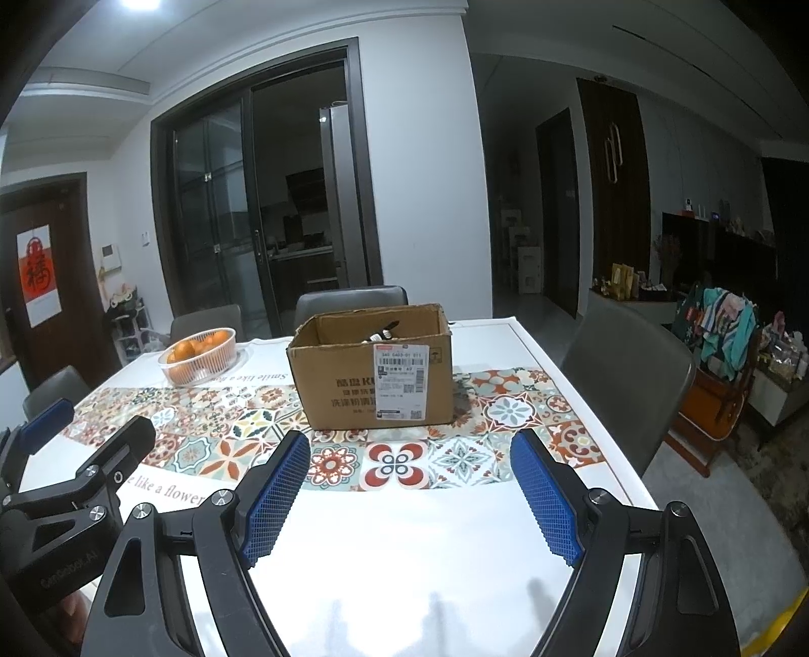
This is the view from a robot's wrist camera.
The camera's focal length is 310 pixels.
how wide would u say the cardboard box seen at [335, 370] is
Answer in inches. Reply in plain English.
The estimated width of the cardboard box seen at [335, 370] is 9.1 inches.
